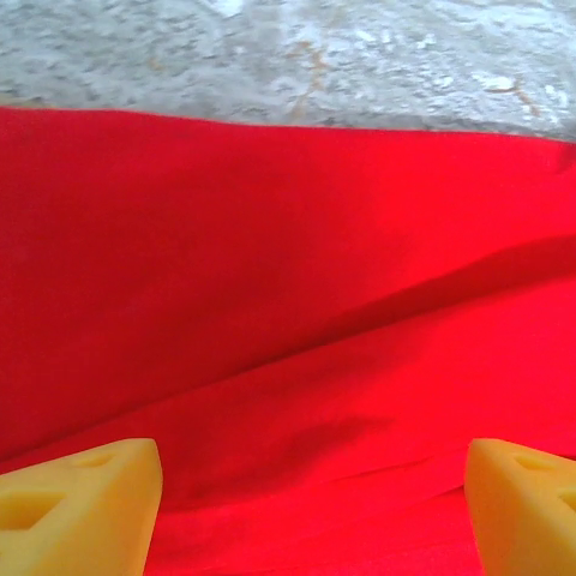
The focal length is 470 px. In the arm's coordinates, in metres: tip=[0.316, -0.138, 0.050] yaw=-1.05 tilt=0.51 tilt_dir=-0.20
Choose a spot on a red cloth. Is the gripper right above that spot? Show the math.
Red cloth: at (312, 309)
Where the gripper would land: (272, 417)
Gap right in the image ~ 0.011 m
Gap up in the image ~ 0.027 m
Image right, in the arm's axes = (cos(yaw), sin(yaw)) = (cos(-1.05), sin(-1.05)) = (0.498, -0.867)
Image up, in the arm's axes = (-sin(yaw), cos(yaw)) = (0.867, 0.498)
Move = gap right * image right + gap up * image up = 0.011 * (0.498, -0.867) + 0.027 * (0.867, 0.498) = (0.029, 0.004) m
Goal = tip + move = (0.316, -0.138) + (0.029, 0.004) = (0.345, -0.134) m
Distance to move = sqrt(0.029**2 + 0.004**2) = 0.029 m
Lined up (within 0.02 m)? 0.029 >= 0.02, so no
